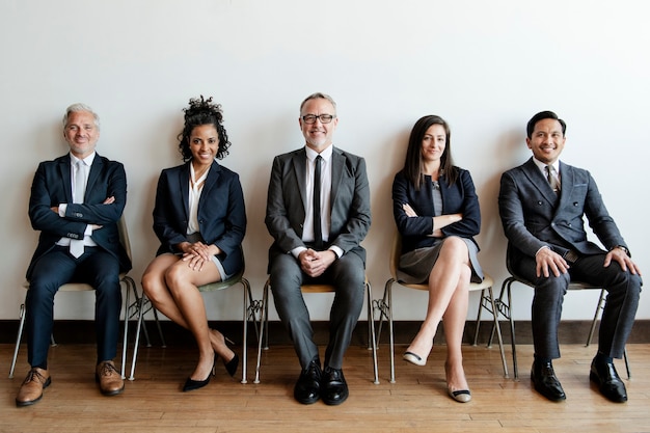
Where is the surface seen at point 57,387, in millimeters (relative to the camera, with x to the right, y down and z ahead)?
(-1443, 925, 2570)

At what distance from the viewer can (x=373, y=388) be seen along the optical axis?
2.56m

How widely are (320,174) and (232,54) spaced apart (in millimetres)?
963

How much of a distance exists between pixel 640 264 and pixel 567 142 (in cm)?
97

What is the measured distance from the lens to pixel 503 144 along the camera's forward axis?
307cm

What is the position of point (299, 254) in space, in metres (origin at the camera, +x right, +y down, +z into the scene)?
(-0.14, 0.21, 2.64)

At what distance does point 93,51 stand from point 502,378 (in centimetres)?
314

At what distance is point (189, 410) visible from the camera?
7.63 feet

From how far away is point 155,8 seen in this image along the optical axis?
2.96 m

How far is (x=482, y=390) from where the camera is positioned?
2527mm

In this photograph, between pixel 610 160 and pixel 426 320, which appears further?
pixel 610 160

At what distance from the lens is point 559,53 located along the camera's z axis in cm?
300

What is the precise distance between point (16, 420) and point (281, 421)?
1.25 metres

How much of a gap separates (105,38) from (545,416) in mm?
3265

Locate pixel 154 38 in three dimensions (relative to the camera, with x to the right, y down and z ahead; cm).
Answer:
(-107, -111, 298)

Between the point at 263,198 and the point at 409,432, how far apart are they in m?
1.65

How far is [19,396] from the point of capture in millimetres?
2389

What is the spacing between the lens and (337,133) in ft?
9.95

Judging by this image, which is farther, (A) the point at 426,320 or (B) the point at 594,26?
(B) the point at 594,26

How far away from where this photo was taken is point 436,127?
288 cm
